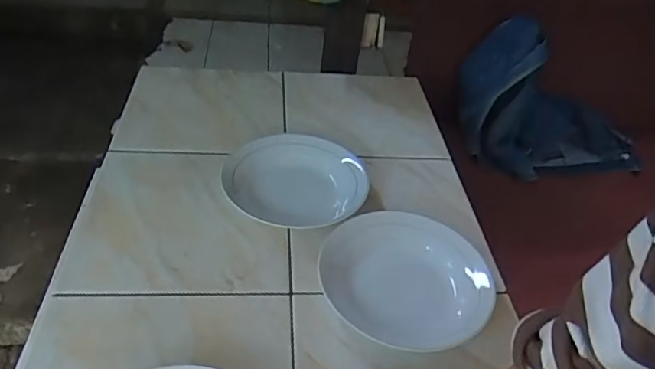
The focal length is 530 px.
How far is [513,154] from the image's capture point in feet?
4.817

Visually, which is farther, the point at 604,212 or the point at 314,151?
the point at 604,212

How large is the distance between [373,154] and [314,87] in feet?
0.759

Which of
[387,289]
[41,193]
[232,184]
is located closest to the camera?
[387,289]

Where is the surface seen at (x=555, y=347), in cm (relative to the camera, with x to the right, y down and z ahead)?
(14.7, 10.5, 34.4)

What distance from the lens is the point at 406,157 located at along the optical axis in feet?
3.146

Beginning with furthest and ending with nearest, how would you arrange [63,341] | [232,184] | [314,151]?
[314,151] > [232,184] > [63,341]

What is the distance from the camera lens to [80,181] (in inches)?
75.99

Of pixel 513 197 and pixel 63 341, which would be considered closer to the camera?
pixel 63 341

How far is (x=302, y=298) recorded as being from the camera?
0.700 m

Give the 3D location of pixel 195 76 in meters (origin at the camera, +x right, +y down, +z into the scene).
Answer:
(-0.266, -0.218, 1.068)

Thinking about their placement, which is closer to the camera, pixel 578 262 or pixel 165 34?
pixel 578 262

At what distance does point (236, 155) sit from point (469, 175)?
31.19 inches

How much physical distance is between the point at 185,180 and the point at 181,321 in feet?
0.836

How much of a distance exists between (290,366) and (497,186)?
973 mm

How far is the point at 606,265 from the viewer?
1.175 ft

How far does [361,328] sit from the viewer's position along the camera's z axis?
2.065ft

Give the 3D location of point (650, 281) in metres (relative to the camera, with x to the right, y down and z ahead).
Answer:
(0.175, 0.052, 0.288)

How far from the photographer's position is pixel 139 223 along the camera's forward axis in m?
0.759

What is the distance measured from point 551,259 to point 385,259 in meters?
0.859

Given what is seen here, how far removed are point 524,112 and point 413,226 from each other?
868 millimetres

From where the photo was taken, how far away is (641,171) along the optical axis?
4.945 ft

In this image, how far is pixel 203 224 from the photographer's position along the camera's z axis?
0.767 meters
